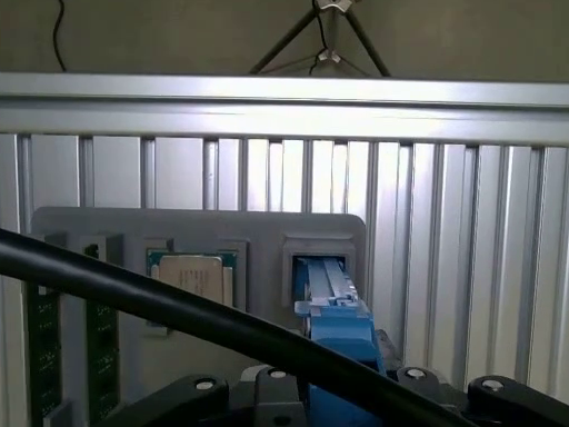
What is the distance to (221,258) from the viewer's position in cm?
25.4

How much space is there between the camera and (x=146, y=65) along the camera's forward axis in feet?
3.665

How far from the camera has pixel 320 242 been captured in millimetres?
242

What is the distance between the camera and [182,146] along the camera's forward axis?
0.276 m

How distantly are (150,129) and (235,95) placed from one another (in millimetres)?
57

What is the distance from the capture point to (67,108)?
0.917 feet

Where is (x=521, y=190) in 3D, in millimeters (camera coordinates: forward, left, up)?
(264, -147, 14)

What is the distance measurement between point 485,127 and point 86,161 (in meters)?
0.250

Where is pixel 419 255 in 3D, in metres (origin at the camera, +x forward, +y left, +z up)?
(0.269, -0.084, -0.026)

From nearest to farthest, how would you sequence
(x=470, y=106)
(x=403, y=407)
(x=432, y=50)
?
(x=403, y=407)
(x=470, y=106)
(x=432, y=50)

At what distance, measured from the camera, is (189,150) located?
27.6cm

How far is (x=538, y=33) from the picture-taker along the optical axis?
3.556 feet

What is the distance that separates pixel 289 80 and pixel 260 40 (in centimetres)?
90.2

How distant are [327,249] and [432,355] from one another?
0.110 metres

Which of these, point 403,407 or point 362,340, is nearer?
point 403,407

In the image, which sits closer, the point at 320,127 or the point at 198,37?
the point at 320,127

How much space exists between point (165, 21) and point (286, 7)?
30.4 cm

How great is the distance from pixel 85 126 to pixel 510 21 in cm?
114.9

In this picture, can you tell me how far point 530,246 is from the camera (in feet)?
0.874

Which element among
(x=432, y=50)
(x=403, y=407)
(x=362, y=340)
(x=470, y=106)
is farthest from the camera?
(x=432, y=50)

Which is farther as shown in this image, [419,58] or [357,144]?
[419,58]

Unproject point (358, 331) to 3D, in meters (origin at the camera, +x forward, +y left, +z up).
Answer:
(0.113, -0.019, -0.031)

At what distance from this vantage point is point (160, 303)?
7.6cm
